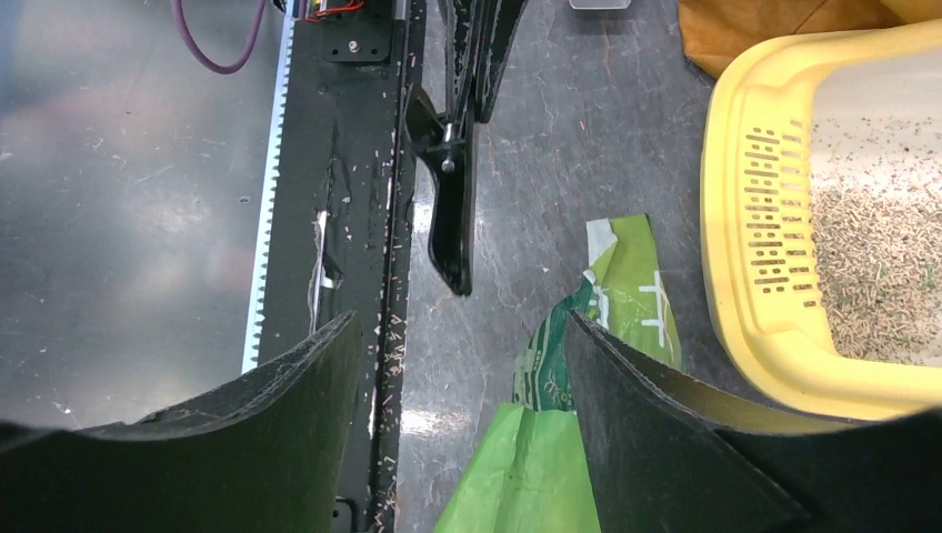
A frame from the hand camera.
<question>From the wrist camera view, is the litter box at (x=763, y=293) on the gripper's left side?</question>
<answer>Nope.</answer>
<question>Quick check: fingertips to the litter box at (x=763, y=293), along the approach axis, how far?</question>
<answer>Around 0.109 metres.</answer>
